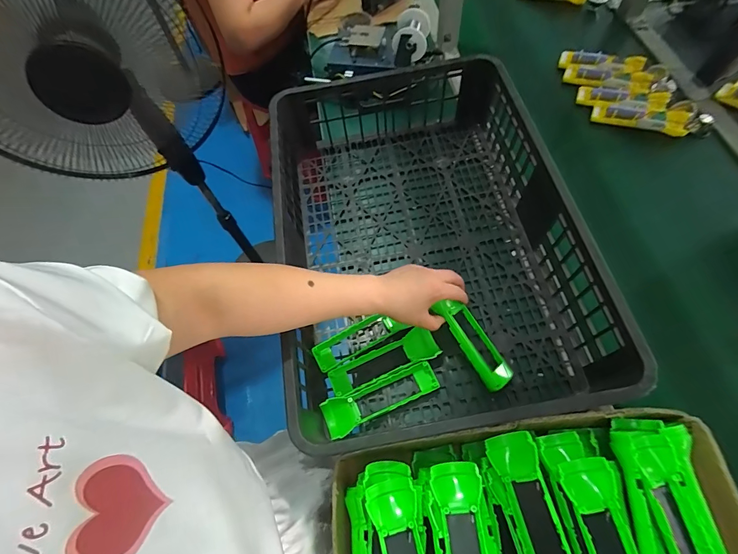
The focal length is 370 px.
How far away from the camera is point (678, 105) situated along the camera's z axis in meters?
0.743

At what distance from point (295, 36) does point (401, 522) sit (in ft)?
4.030

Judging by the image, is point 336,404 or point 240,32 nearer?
point 336,404

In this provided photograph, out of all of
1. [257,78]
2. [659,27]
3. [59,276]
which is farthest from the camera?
[257,78]

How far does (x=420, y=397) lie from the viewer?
20.72 inches

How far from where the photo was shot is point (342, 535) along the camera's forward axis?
1.406ft

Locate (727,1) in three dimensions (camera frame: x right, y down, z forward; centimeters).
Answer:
(81.7, -62.8, 83.7)

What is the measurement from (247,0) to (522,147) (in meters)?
0.807

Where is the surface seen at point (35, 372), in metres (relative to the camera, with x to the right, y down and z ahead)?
(-0.166, 0.047, 0.183)

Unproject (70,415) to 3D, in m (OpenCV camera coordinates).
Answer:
(-0.150, 0.070, 0.185)

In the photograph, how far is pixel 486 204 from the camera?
2.202ft

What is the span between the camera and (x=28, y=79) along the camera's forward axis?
1.856ft

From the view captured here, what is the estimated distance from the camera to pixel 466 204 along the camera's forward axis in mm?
674

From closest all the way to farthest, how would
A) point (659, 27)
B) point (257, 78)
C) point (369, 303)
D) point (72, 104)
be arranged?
point (369, 303) < point (72, 104) < point (659, 27) < point (257, 78)

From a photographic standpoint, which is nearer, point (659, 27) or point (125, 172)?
point (125, 172)

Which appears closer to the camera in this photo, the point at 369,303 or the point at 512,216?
the point at 369,303

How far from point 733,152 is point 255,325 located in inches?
36.72

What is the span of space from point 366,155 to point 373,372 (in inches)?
17.29

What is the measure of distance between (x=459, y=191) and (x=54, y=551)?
67.1 cm

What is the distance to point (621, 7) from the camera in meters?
0.918

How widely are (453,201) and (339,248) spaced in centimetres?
22.7

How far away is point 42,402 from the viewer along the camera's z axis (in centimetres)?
17.8

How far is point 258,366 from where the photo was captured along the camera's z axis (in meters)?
1.362
